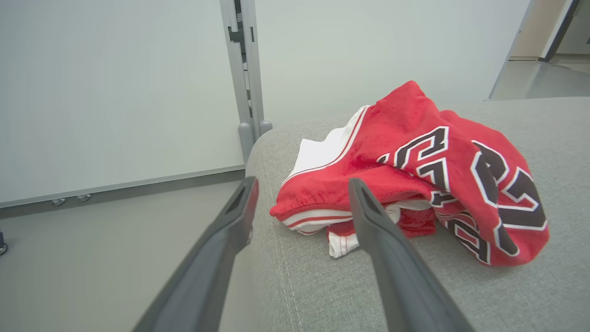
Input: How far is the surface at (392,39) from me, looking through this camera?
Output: Somewhere near 71.9 cm.
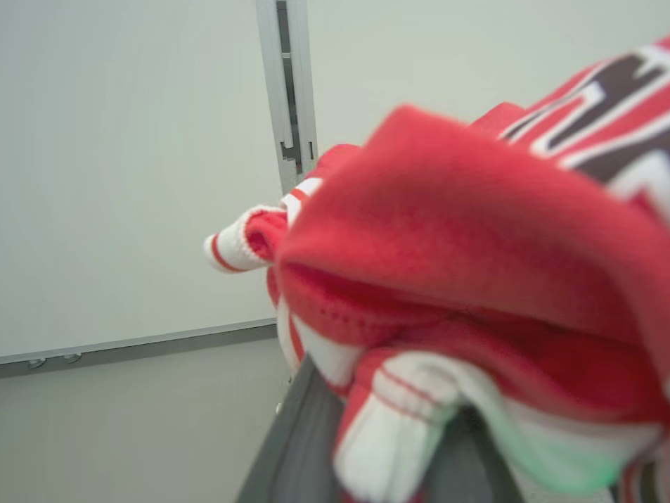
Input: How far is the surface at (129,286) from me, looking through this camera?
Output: Somewhere near 84.2 cm.
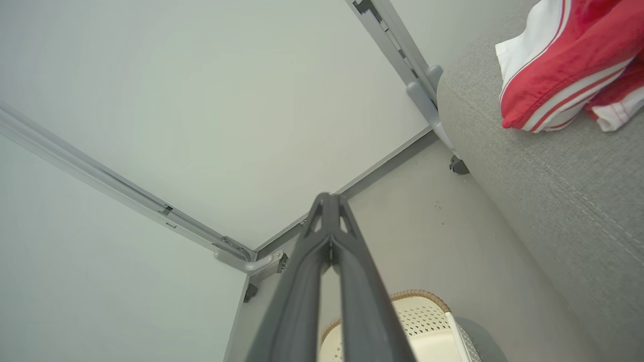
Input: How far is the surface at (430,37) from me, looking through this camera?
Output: Somewhere near 67.5 cm.
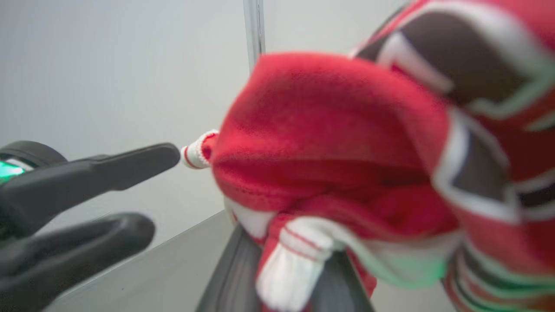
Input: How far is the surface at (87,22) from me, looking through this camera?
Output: Somewhere near 41.8 cm.
